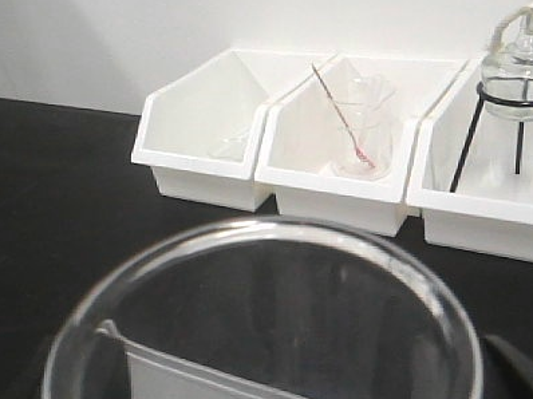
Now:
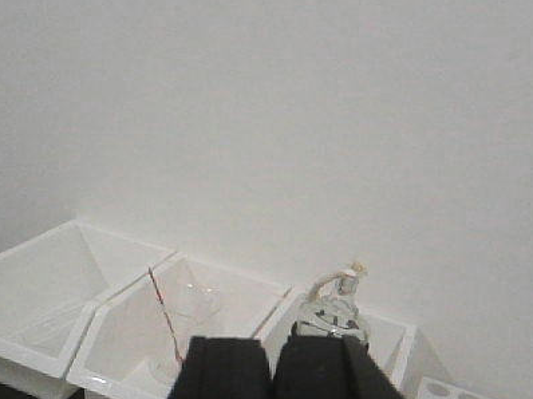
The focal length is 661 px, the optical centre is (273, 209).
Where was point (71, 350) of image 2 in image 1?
[253, 151]
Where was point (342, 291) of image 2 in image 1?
[530, 30]
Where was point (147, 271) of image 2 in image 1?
[313, 72]
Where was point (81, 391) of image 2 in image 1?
[272, 197]
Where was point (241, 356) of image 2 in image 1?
on the gripper
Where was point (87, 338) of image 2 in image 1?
[266, 137]
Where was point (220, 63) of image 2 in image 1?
out of view
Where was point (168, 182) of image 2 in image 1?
out of view
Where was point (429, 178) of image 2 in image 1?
out of view
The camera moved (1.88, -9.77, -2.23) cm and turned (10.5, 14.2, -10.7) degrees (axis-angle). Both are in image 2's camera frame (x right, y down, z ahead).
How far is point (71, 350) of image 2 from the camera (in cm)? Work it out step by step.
Match in image 1: (253, 151)
Lens distortion: small
With the camera's turn undone = (253, 151) rotated by (-10.5, -14.2, 10.7) degrees = (85, 254)
Disparity in y = 254 - 350 = -96 px
Pixels from centre = 254 - 209 = 45 px
Depth = (focal length * move down - pixels from centre * move ahead) / disparity = (661 * (-9.77) - 45 * (-2.23)) / (-96) = (-6457.97 - (-100.35)) / (-96) = -6357.62 / (-96) = 66.2 cm
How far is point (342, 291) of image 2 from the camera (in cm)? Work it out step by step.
Match in image 1: (530, 30)
Lens distortion: small
With the camera's turn undone = (530, 30) rotated by (-10.5, -14.2, 10.7) degrees = (366, 194)
Disparity in y = 194 - 291 = -97 px
Pixels from centre = 194 - 209 = -15 px
Depth = (focal length * move down - pixels from centre * move ahead) / disparity = (661 * (-9.77) - (-15) * (-2.23)) / (-97) = (-6457.97 - 33.45) / (-97) = -6491.42 / (-97) = 66.9 cm
